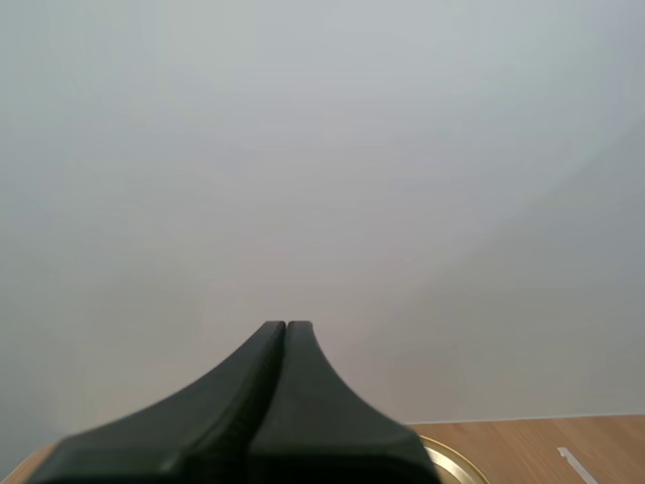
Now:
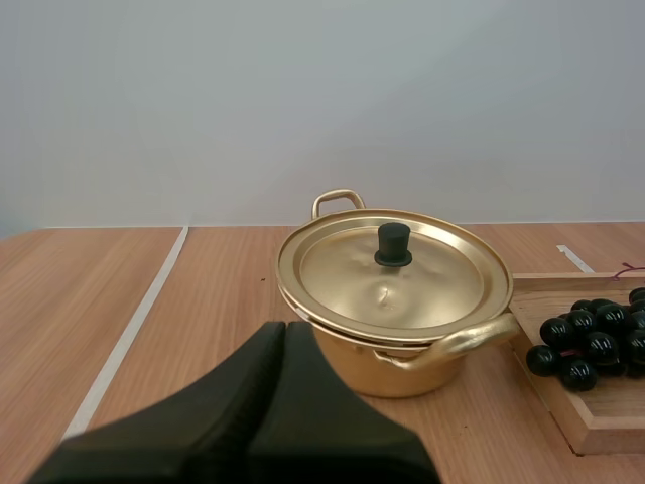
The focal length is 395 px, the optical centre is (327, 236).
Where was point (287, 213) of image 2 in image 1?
hidden
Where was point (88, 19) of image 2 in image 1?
[147, 268]
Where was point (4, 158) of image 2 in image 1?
[57, 374]
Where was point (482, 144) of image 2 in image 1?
[471, 351]
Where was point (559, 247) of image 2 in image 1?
[560, 450]
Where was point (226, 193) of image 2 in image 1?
hidden
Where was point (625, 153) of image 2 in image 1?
[601, 353]
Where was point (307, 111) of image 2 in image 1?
[318, 330]
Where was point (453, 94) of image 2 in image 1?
[440, 312]
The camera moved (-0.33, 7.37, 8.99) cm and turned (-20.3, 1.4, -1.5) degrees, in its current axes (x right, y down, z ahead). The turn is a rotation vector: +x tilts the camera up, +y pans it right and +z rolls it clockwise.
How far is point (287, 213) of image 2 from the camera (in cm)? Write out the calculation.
Match in image 1: hidden, so can't triangulate
Depth ≈ 49.4 cm
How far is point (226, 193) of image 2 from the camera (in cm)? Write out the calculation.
Match in image 1: hidden, so can't triangulate
Depth ≈ 47.7 cm
